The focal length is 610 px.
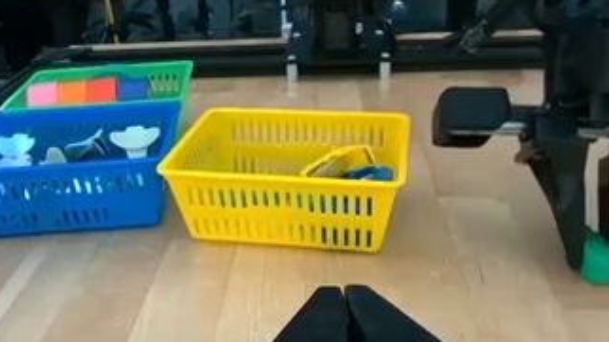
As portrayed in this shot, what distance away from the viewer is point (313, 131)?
0.471m

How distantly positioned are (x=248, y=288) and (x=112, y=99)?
0.861ft

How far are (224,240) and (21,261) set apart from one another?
13.2 centimetres

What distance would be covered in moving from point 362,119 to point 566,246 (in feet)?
0.557

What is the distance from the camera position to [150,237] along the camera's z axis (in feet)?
1.352

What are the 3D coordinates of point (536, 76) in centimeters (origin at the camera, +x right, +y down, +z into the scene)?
(25.3, -10.3, 68.8)

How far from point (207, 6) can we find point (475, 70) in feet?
8.230

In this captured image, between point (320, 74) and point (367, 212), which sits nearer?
point (367, 212)

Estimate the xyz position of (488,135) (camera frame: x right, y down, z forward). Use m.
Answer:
(0.110, -0.021, 0.373)

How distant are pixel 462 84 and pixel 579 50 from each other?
0.366 m

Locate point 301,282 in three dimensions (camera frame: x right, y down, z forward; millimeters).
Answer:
(-2, 66, 359)

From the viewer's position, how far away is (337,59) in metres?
0.713

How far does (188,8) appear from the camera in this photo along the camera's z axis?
3.020m

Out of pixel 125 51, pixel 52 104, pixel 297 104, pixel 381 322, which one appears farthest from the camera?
pixel 125 51

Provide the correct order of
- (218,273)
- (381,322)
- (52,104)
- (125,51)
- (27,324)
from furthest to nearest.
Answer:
(125,51), (52,104), (218,273), (27,324), (381,322)

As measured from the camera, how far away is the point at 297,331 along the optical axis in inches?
3.28

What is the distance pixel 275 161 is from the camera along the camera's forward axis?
18.98 inches

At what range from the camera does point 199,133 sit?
43.3 centimetres

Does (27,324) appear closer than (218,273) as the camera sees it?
Yes

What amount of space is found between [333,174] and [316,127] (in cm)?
5.1

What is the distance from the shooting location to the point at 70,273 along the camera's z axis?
0.374 metres

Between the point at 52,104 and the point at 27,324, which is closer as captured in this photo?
the point at 27,324

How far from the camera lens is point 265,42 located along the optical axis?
0.802m
